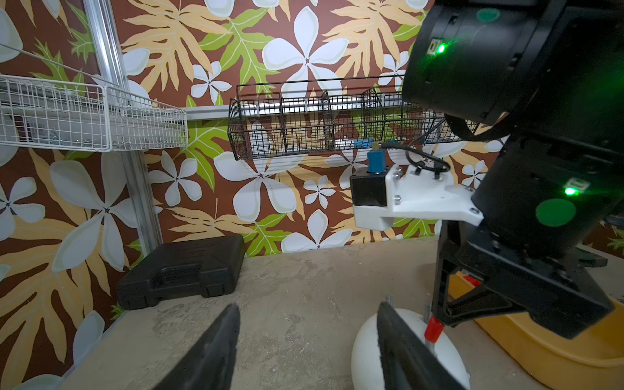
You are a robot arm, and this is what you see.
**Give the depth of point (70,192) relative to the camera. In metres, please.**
0.417 metres

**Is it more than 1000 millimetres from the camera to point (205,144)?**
no

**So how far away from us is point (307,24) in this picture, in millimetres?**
561 millimetres

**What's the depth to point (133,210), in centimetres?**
58.0 centimetres

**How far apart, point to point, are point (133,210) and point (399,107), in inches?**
30.2 inches

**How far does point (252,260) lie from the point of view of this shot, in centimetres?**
62.0 centimetres

